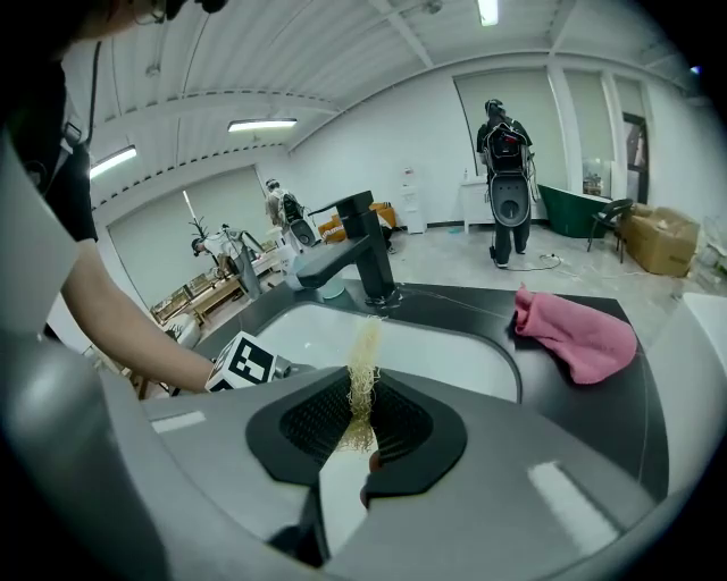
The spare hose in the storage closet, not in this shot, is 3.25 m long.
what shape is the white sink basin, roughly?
It's a rectangle with rounded corners.
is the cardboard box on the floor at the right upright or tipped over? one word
Upright
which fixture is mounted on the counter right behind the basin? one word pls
Faucet
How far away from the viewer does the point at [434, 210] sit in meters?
Its depth is about 2.90 m.
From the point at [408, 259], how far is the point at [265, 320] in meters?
About 2.11 m.
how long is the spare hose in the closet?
The spare hose is 3.25 m long.
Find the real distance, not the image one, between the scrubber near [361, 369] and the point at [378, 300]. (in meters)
Close to 0.21 m.
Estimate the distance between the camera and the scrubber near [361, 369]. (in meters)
Maybe 0.09 m.
